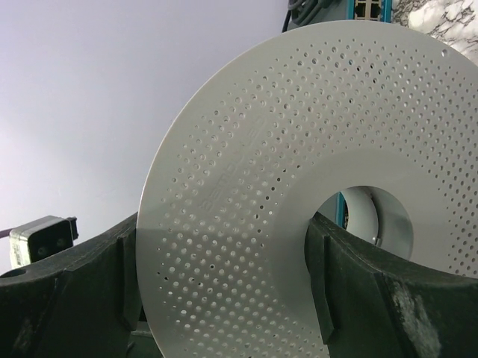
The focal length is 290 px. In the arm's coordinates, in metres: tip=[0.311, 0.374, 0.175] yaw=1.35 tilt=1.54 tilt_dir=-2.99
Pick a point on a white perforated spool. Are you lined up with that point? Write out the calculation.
White perforated spool: pixel (332, 107)
Spot straight below the gripper: (356, 219)
Gap right in the picture ≈ 0.050 m, ignoring height (the point only appears left of the landing spot because of the viewpoint)
Gap up in the picture ≈ 0.036 m
Picture right, in the arm's axes = (cos(yaw), sin(yaw)) = (cos(1.35), sin(1.35)) = (0.219, 0.976)
Picture up, in the arm's axes = (-sin(yaw), cos(yaw)) = (-0.976, 0.219)
Move = gap right × picture right + gap up × picture up = 0.050 × (0.219, 0.976) + 0.036 × (-0.976, 0.219) = (-0.024, 0.057) m
Target = tip + move = (0.311, 0.374) + (-0.024, 0.057) = (0.287, 0.431) m
Length of the move = √((-0.024)² + 0.057²) = 0.062 m
Lined up (within 0.02 m)? 0.062 ≥ 0.02, so no
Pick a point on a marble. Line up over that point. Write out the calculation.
Marble: pixel (449, 20)
Spot straight below the gripper: (356, 219)
Gap right in the picture ≈ 0.003 m
Gap up in the picture ≈ 0.143 m
Picture right, in the arm's axes = (cos(yaw), sin(yaw)) = (cos(1.35), sin(1.35)) = (0.219, 0.976)
Picture up, in the arm's axes = (-sin(yaw), cos(yaw)) = (-0.976, 0.219)
Move = gap right × picture right + gap up × picture up = 0.003 × (0.219, 0.976) + 0.143 × (-0.976, 0.219) = (-0.139, 0.034) m
Target = tip + move = (0.311, 0.374) + (-0.139, 0.034) = (0.172, 0.408) m
Length of the move = √((-0.139)² + 0.034²) = 0.143 m
Lined up to begin with (within 0.02 m)? 0.143 ≥ 0.02, so no
